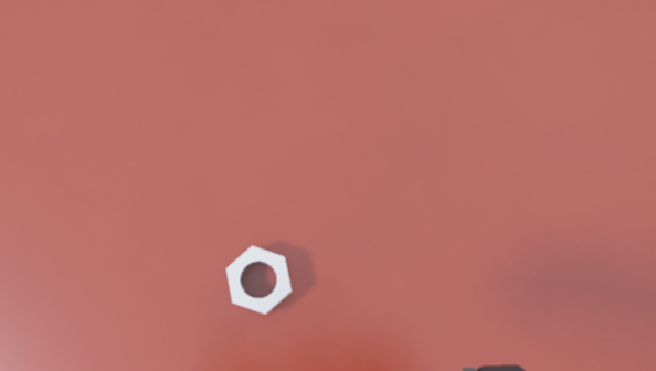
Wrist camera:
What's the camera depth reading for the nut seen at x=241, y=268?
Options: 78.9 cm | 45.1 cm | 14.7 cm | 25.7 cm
25.7 cm
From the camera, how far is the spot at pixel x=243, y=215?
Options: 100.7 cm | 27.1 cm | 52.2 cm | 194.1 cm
27.1 cm
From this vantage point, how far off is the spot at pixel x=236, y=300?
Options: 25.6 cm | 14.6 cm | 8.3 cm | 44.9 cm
25.6 cm
